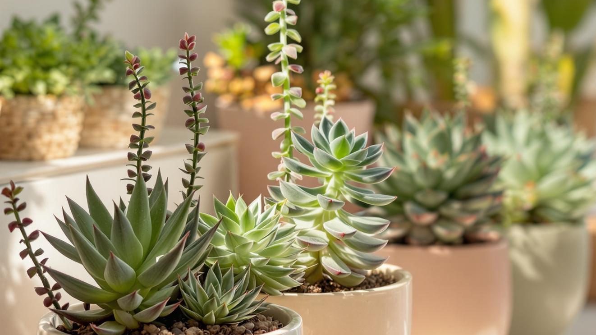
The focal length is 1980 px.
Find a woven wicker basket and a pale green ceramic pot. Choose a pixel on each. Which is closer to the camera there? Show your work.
Woven wicker basket: pixel (118, 117), depth ≈ 138.2 cm
Pale green ceramic pot: pixel (546, 280), depth ≈ 156.9 cm
Comparison: 138.2 < 156.9
Closer: woven wicker basket
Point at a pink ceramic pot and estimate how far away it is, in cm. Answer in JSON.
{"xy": [456, 316], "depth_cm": 139.5}
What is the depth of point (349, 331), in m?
1.223
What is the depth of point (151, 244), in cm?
112.3
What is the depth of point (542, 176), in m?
1.593
